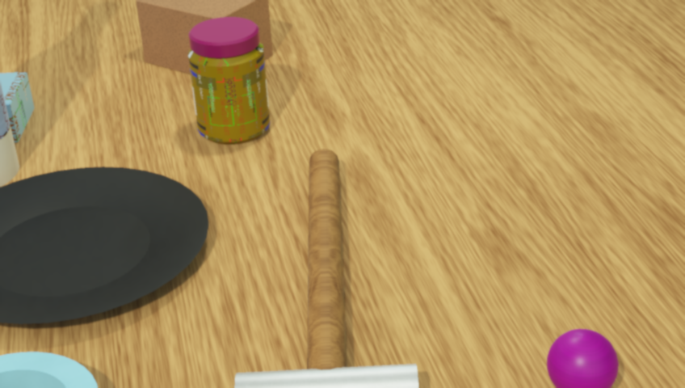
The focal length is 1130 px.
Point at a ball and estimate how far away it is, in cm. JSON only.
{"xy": [582, 360], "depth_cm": 66.3}
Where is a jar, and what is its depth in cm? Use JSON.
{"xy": [229, 80], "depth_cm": 95.7}
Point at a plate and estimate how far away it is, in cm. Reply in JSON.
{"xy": [92, 241], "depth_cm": 86.2}
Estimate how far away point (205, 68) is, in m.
0.955
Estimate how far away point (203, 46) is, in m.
0.948
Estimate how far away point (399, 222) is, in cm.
87.2
